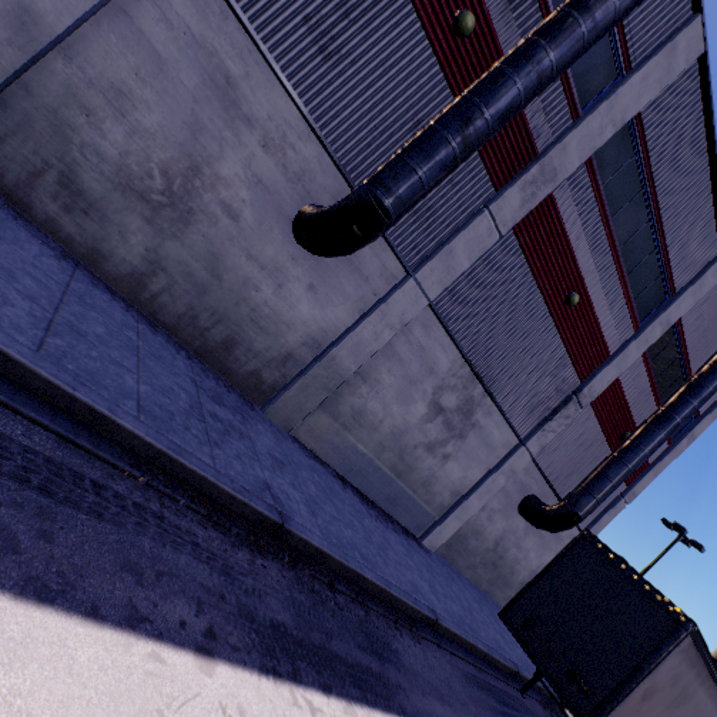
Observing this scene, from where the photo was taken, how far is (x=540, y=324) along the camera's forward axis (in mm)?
13777

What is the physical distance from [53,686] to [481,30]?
474 inches

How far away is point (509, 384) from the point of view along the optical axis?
14.3 meters

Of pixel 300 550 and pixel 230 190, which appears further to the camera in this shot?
pixel 230 190

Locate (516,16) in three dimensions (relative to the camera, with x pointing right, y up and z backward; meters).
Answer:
(3.42, 7.32, -9.83)

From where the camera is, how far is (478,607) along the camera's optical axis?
14.7 m

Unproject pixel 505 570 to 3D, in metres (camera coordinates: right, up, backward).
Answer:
(6.27, -9.04, -18.74)

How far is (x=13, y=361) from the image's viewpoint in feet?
15.0

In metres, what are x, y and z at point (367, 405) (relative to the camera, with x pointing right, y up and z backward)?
(0.27, -1.30, -12.39)

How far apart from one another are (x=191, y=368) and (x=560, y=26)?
31.1ft

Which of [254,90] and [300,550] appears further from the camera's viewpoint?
[254,90]

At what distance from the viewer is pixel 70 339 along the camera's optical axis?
5814 millimetres

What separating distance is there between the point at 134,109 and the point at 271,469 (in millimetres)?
6558

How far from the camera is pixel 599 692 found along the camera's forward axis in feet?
26.6

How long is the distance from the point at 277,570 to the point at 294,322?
5840 mm

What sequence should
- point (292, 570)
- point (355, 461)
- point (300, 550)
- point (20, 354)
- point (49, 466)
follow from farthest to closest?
point (355, 461), point (300, 550), point (292, 570), point (20, 354), point (49, 466)

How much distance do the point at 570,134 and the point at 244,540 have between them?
11731mm

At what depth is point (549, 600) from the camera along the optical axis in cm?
963

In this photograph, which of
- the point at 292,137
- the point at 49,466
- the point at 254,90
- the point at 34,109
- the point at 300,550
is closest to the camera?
the point at 49,466

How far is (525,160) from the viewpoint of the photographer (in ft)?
37.1

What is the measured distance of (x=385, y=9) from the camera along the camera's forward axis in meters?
8.84

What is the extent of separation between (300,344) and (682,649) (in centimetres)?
992

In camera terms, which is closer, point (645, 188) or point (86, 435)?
point (86, 435)
